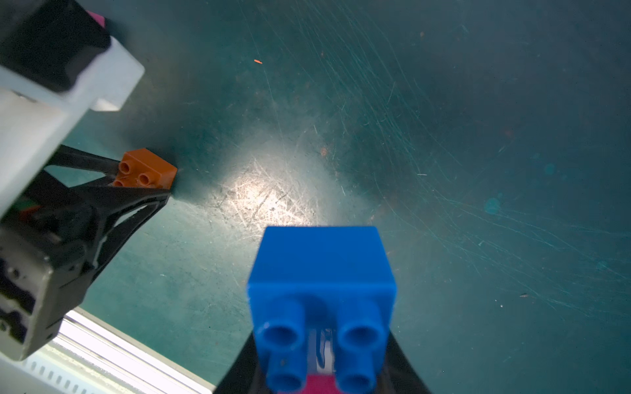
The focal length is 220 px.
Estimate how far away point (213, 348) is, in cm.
24.4
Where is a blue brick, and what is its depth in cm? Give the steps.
Location: (320, 283)
Endpoints: (250, 310), (391, 310)
Span in pixels = 391 - 250 = 141 px
Physical span: about 4.0 cm
Depth = focal length * physical span / span in pixels = 220 * 4.0 / 141 = 6.2 cm
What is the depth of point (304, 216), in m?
0.193
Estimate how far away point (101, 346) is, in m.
0.256
